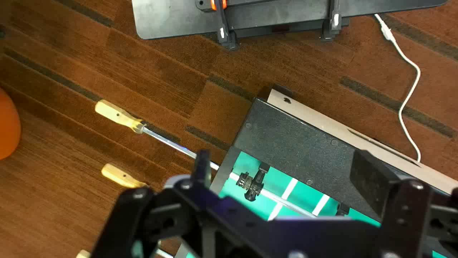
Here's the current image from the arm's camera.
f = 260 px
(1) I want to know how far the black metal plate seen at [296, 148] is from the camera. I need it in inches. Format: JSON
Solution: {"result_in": 21.6}
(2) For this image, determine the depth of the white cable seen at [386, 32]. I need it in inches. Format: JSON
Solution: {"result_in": 49.9}
